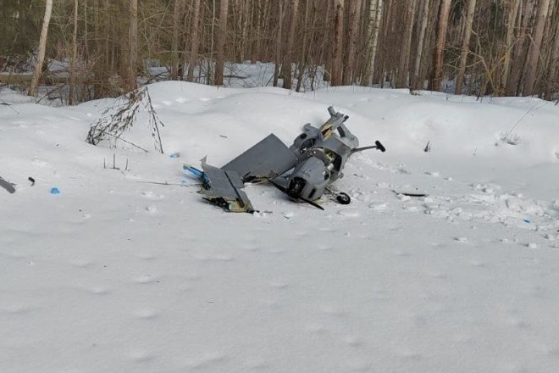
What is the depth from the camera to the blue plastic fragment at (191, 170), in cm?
428.1
